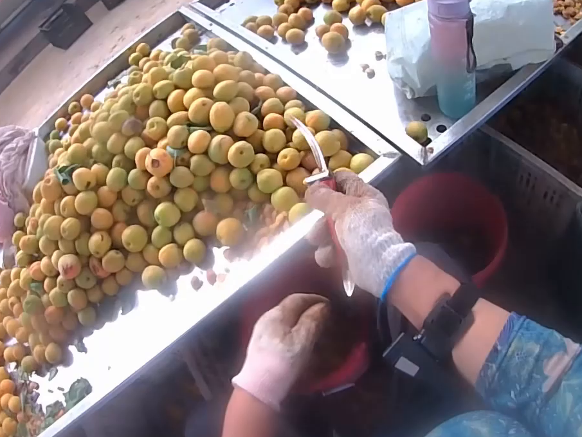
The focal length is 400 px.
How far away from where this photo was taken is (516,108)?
100.5 cm

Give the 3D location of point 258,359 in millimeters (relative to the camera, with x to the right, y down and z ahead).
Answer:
(-32, 133, 361)

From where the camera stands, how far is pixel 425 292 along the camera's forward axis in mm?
333

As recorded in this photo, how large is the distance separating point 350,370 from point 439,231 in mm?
370

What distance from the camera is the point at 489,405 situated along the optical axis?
0.974 feet

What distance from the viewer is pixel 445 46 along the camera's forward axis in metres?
0.547

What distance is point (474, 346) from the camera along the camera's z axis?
11.98 inches

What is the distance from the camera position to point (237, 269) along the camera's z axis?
2.160ft

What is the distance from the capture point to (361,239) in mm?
357

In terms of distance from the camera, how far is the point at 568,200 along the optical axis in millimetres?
692

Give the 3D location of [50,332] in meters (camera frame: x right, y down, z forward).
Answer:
(-0.503, 0.234, 0.699)

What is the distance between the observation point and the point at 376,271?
1.168 ft

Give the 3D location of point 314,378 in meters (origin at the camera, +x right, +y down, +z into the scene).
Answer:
(0.049, 0.335, 0.787)
